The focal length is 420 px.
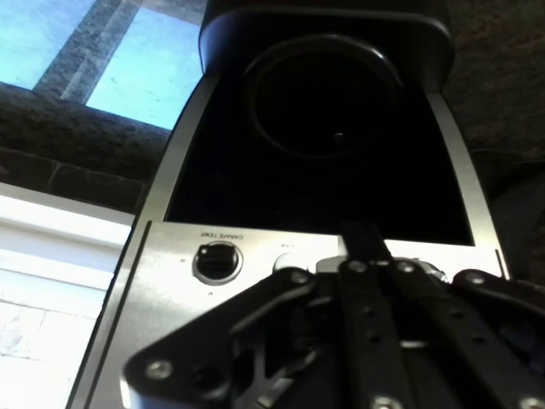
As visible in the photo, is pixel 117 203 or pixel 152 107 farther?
pixel 117 203

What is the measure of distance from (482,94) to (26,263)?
20.66 inches

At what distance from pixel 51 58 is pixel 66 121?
0.079 metres

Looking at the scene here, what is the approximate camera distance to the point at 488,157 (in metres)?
0.436

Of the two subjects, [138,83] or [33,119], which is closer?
[138,83]

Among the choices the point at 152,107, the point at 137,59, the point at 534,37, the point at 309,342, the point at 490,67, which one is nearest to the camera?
the point at 309,342

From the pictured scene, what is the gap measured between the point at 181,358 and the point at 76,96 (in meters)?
0.411

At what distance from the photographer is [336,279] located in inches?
5.04

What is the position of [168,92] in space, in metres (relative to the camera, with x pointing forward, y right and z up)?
(0.414, -0.103, 0.111)

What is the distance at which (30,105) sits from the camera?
44.7cm

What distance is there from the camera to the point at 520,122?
401 millimetres

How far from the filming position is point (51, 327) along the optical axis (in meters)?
0.520

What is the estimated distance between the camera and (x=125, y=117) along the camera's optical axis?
0.446 metres

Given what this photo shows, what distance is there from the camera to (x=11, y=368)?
0.492 m

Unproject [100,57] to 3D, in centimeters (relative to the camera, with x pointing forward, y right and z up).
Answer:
(39.0, -15.9, 13.7)

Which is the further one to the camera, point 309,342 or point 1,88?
point 1,88

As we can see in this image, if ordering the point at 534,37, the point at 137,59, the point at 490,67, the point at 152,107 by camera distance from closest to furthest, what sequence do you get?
the point at 534,37
the point at 490,67
the point at 137,59
the point at 152,107

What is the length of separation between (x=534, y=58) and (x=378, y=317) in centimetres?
35.3

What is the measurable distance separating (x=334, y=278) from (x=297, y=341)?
2.2 cm

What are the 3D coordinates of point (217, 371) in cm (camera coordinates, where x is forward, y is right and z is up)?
(8.7, -1.2, -3.5)

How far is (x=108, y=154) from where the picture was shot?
0.493 metres

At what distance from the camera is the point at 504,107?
1.277 ft
